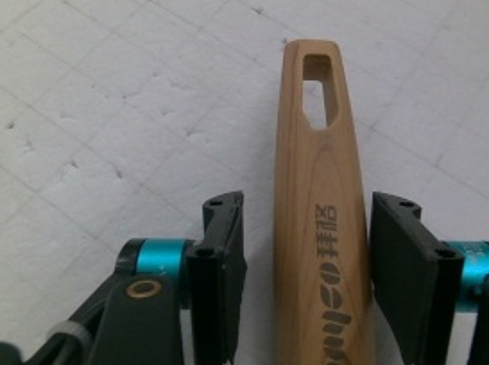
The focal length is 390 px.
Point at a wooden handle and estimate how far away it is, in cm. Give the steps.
Location: (325, 299)
Edges: (274, 232), (364, 229)
Size in the image = √((364 - 274)² + (232 - 229)²) = 90 px
Physical size ≈ 2.1 cm
Depth = focal length × physical size / size in the image = 390 × 2.1 / 90 = 9.1 cm
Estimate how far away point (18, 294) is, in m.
0.104
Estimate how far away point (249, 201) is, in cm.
11.7
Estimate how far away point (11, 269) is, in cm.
10.6
